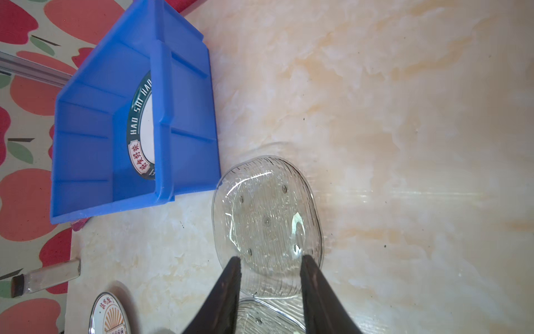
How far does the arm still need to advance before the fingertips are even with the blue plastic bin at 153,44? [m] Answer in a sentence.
The along-axis distance from the fingertips to the blue plastic bin at 153,44 works out to 0.180 meters.

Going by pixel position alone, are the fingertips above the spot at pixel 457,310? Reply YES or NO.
YES.

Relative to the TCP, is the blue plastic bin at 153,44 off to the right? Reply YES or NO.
NO.

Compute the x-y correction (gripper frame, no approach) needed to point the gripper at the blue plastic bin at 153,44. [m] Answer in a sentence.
Aligning the claw with the blue plastic bin at 153,44 in the gripper's own frame takes 0.128 meters left and 0.101 meters up.

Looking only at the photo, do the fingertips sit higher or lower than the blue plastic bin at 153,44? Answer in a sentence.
In the photo, the fingertips appear lower than the blue plastic bin at 153,44.

